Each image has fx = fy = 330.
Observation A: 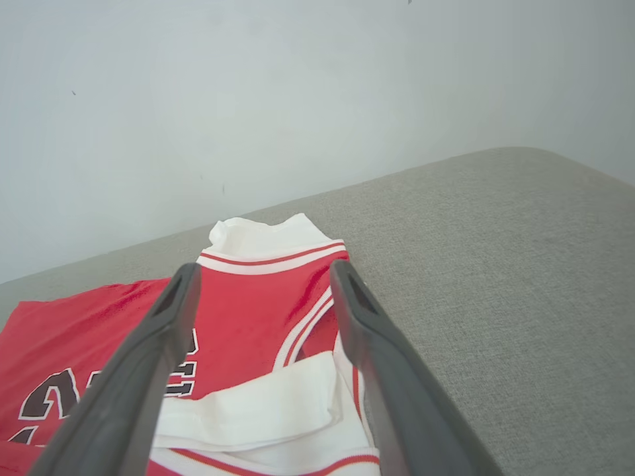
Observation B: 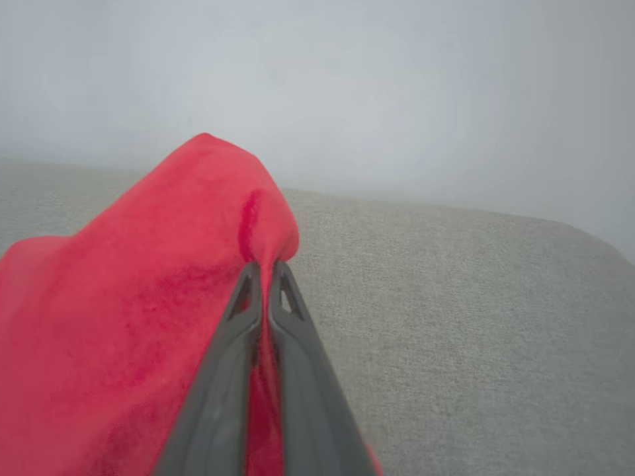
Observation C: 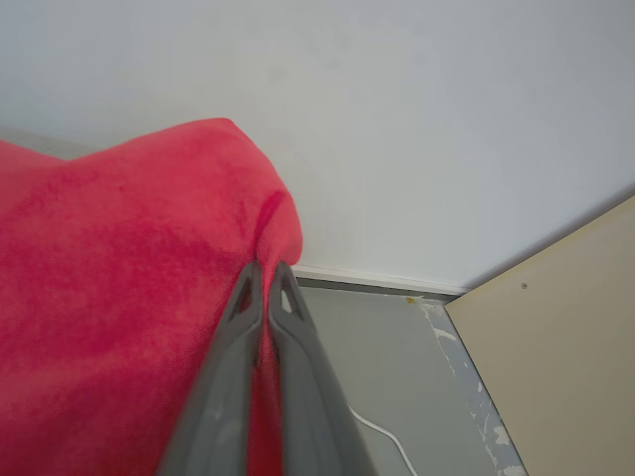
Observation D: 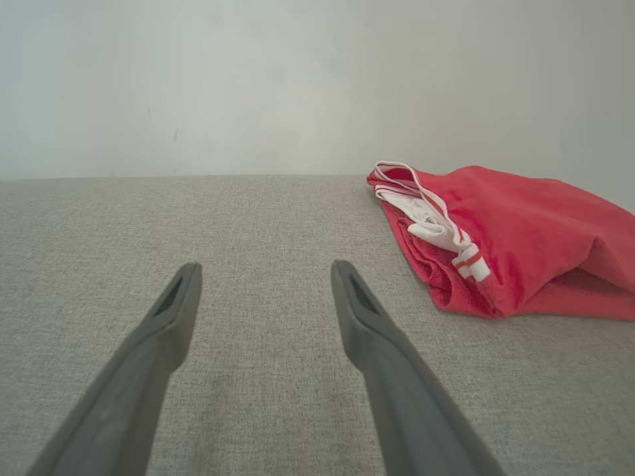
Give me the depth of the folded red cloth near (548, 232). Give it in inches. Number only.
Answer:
7.8
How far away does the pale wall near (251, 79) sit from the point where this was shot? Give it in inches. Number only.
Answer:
17.8
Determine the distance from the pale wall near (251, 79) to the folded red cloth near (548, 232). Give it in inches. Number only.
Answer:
15.9
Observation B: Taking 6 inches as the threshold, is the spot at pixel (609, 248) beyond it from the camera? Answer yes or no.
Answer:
yes
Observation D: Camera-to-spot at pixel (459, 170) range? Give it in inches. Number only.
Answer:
12.3
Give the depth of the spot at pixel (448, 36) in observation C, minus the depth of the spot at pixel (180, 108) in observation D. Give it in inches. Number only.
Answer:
-4.0
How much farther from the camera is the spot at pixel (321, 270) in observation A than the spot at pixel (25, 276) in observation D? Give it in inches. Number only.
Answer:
3.8
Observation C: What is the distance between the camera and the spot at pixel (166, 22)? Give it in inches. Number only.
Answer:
10.5
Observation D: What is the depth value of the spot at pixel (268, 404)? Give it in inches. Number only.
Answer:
5.6
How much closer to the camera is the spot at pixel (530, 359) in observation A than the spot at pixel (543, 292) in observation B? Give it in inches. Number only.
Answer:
1.9
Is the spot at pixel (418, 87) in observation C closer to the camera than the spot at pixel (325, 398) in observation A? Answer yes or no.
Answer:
no
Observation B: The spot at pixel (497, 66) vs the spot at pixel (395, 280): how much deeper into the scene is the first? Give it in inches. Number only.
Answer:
5.6
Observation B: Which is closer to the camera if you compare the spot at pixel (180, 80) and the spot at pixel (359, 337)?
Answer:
spot at pixel (359, 337)
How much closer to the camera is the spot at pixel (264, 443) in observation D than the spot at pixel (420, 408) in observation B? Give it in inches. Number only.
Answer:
1.5
